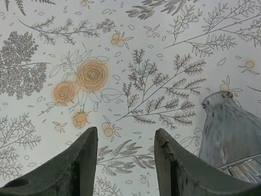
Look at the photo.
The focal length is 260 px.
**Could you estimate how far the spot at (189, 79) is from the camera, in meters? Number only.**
0.289

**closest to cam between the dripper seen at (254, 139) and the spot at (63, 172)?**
spot at (63, 172)

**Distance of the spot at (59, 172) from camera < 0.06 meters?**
Nope

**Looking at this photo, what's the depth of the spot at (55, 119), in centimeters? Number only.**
31.3

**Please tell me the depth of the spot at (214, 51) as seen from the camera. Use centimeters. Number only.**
28.8

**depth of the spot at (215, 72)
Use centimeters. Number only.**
28.5

